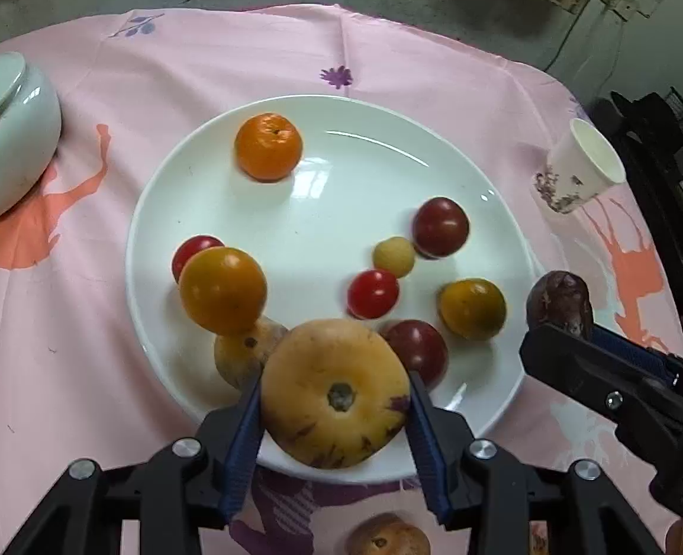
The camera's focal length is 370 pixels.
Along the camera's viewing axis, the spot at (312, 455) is 9.3 centimeters out.
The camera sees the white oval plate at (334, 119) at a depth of 25.6 centimeters.
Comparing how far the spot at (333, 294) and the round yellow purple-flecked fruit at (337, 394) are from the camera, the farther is the spot at (333, 294).
